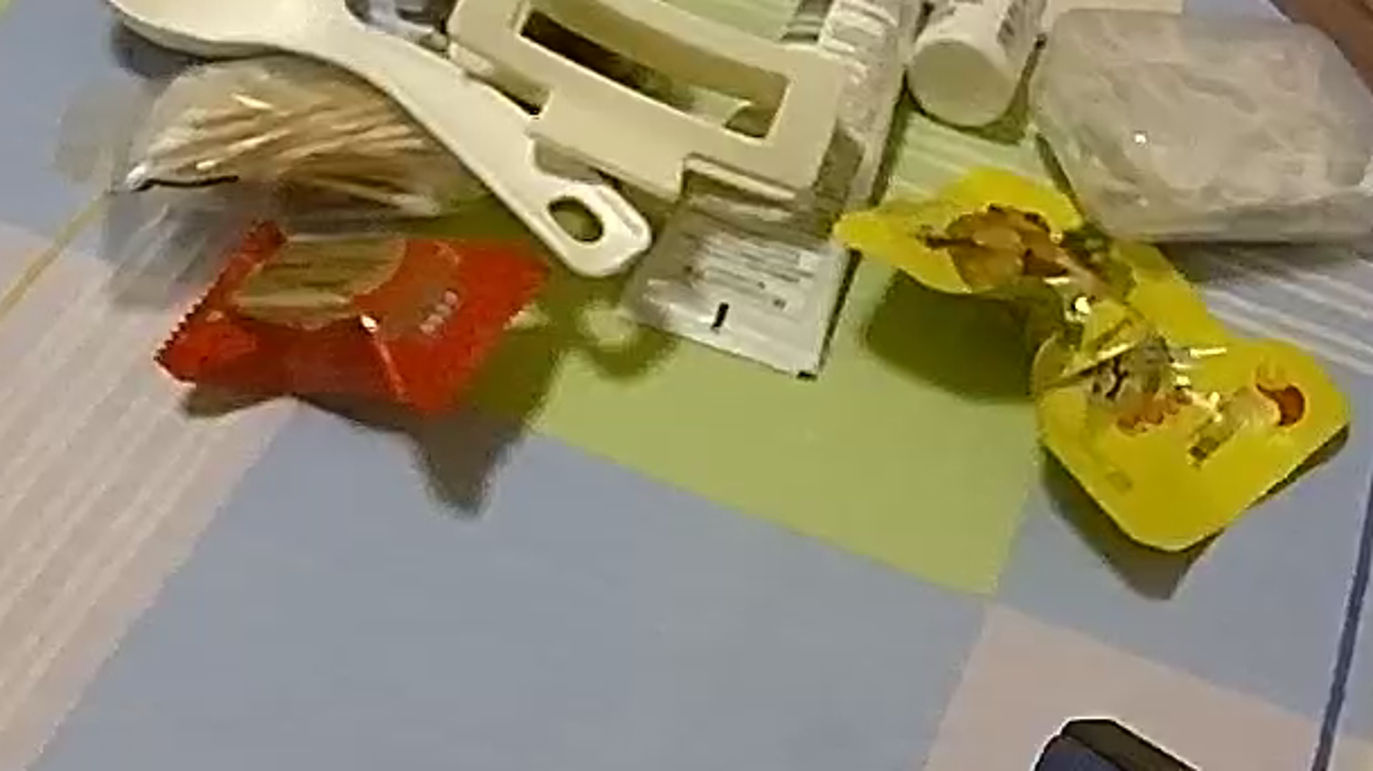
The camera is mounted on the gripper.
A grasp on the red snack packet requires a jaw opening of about 1.4 inches.
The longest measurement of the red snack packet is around 2.7 inches.
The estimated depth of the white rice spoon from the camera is 15.5 inches.
